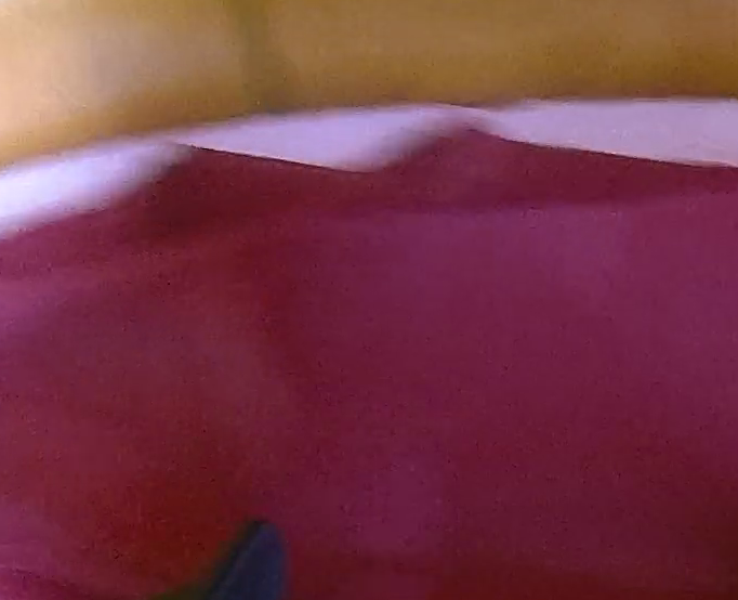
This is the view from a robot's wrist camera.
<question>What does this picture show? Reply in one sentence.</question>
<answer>A close view of a maroon, cloth-like surface with a wavy upper edge, a pale strip and a yellowish-brown area beyond it, and a dark tip poking in at the bottom.</answer>
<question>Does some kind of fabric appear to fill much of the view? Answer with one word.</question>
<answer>Yes</answer>
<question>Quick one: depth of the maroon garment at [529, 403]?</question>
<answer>About 6.8 inches</answer>
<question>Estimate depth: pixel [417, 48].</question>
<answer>About 14.4 inches</answer>
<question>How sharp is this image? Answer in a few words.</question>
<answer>Blurry, with little fine detail</answer>
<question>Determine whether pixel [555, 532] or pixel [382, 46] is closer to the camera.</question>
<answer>Pixel [555, 532]</answer>
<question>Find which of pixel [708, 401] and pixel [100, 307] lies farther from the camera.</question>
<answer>Pixel [100, 307]</answer>
